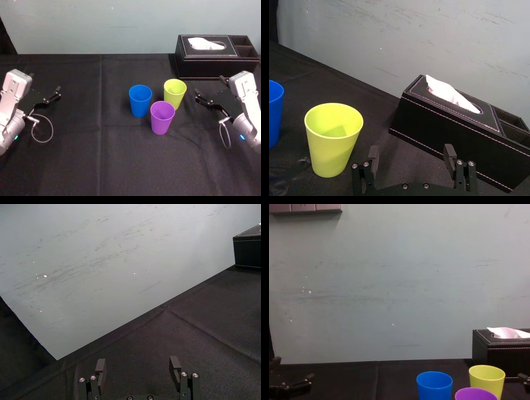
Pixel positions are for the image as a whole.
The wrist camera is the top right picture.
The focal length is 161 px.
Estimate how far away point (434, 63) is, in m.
0.630
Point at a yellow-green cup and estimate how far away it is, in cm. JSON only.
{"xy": [333, 138], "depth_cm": 16.1}
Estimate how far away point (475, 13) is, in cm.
52.3
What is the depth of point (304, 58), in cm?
47.9
